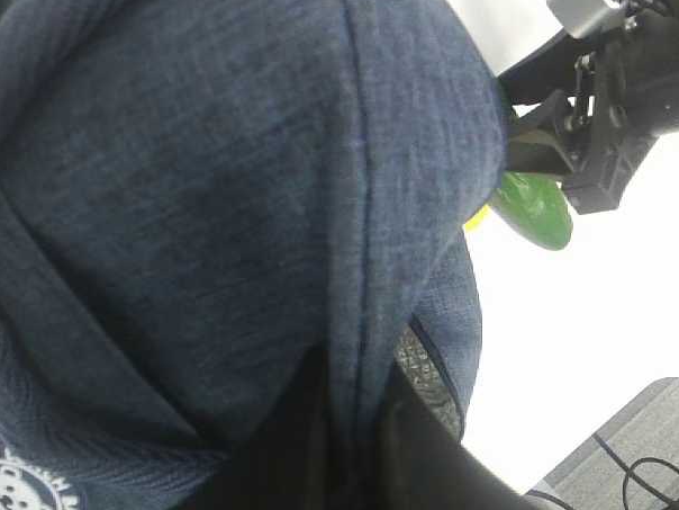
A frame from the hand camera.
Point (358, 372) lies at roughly 10 centimeters from the camera.
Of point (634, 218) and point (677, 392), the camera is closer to point (634, 218).
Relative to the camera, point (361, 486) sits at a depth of 9 centimeters.
